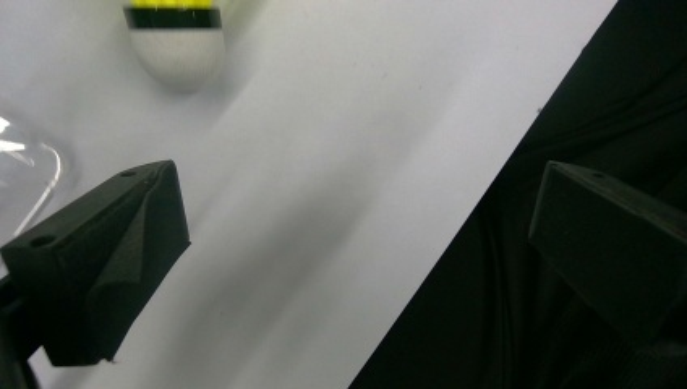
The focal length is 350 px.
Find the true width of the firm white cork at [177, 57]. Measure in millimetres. 23
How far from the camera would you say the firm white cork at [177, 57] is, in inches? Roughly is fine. 4
